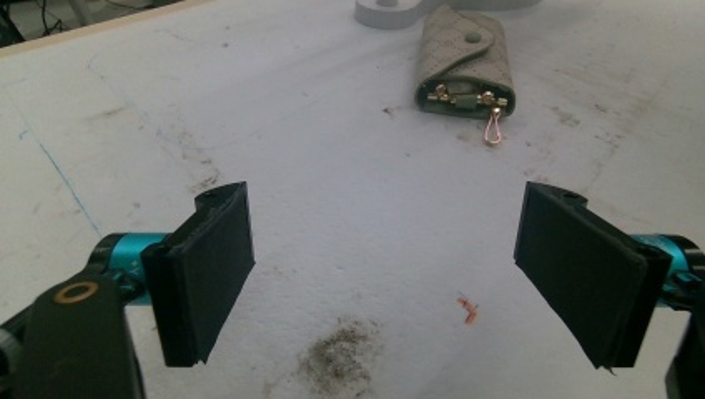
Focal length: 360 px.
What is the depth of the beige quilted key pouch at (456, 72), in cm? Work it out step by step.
True size ≈ 5.6 cm
Endpoints: (420, 68), (510, 80)
Size in pixels = √((510 - 420)² + (80 - 68)²) = 91 px
Depth = focal length · true size / size in pixels = 360 · 5.6 / 91 = 22.2 cm
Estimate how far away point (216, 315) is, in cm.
8.1
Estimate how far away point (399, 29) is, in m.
0.32
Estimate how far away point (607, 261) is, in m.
0.07
